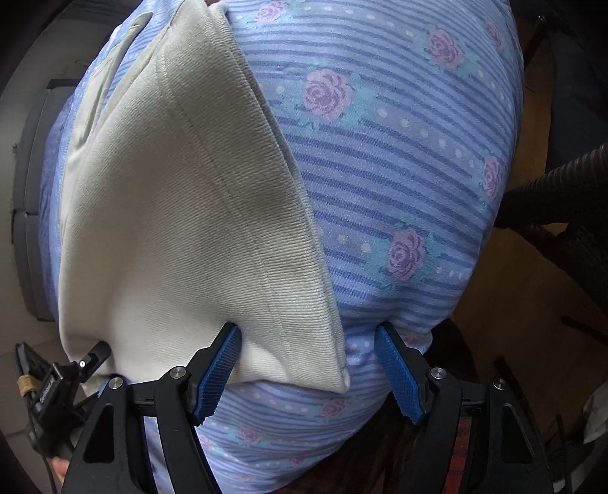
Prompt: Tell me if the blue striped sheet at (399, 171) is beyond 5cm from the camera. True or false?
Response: true

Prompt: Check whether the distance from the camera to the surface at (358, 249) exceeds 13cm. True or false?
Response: false

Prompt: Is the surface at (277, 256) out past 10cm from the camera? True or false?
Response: false

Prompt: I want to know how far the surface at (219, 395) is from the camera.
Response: 7.9cm

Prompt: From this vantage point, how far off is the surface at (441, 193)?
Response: 7.8cm

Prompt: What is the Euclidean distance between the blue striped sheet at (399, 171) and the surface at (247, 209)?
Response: 5.5cm

